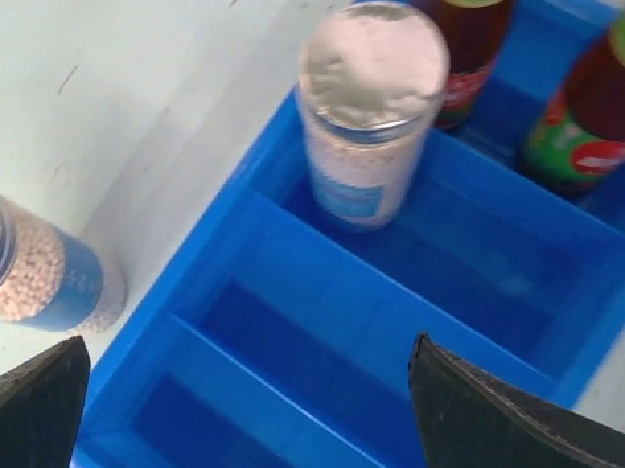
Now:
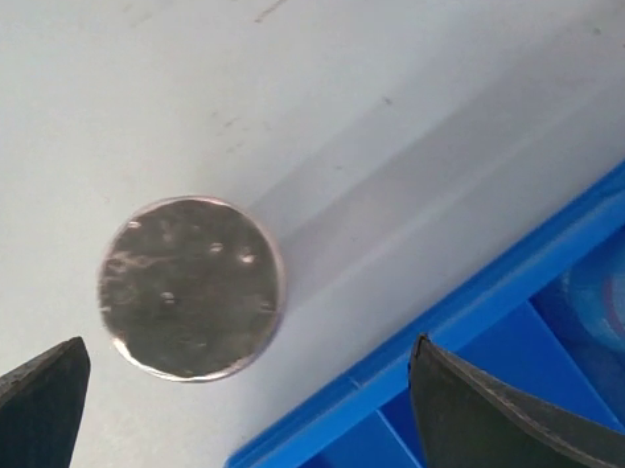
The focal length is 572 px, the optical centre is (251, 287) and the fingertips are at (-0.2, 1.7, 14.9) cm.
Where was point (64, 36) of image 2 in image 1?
out of view
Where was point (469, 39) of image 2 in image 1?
[213, 44]
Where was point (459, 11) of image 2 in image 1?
[200, 28]
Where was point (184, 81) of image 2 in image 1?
[18, 151]
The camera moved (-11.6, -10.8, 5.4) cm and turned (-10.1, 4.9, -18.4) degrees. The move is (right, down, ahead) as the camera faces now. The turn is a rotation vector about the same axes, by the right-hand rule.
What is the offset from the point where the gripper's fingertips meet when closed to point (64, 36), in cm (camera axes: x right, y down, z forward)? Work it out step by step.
Same point in image 1: out of view, so can't triangulate
Estimated depth ≈ 32.6 cm
Right of the camera ≈ -10.8 cm
Down from the camera ≈ -14.4 cm
From the fingertips = (right, down, depth) − fingertips = (-10.8, -14.4, 32.6) − (-0.2, 1.7, 14.9) = (-10.6, -16.1, 17.7) cm
Is that point where the fingertips would close? no
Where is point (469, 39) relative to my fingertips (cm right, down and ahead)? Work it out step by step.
Same point in image 1: (213, 44)
Lens distortion: small
Without the rotation = (213, 44) rotated by (10.1, -4.9, 18.4) degrees = (262, -93)
Shift in x = 262 − 469 = -207 px
Pixels from centre = 262 − 251 = 11 px
Depth = (focal length × move right − pixels from centre × move ahead) ÷ shift = (572 × (-11.6) − 11 × 5.4) ÷ (-207) = (-6635.2 − 59.4) ÷ (-207) = -6694.6 ÷ (-207) = 32.3 cm
Right of the camera ≈ 12.5 cm
Down from the camera ≈ -14.2 cm
From the fingertips = (right, down, depth) − fingertips = (12.5, -14.2, 32.3) − (-0.2, 1.7, 14.9) = (12.7, -15.9, 17.4) cm
Is that point where the fingertips would close? no
